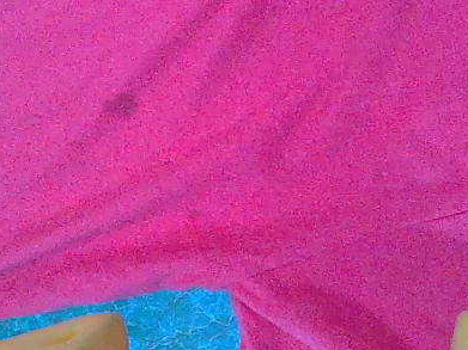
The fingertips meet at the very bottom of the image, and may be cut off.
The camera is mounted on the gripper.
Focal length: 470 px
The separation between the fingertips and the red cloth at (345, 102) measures 126 millimeters.
